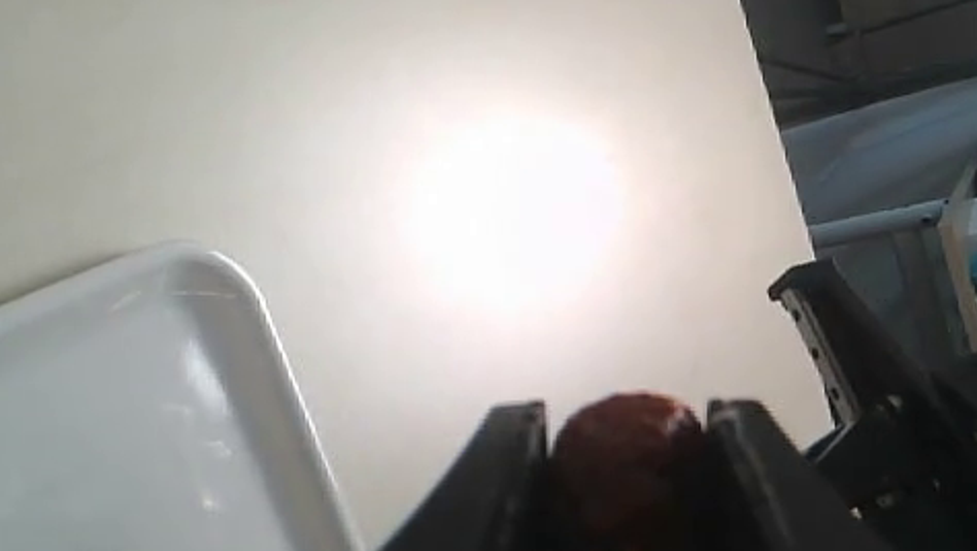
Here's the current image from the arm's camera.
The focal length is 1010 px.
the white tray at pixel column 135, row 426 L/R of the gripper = left
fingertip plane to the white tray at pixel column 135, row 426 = 0.151 metres
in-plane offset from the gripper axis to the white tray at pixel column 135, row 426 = left: 0.139 metres, then down: 0.090 metres
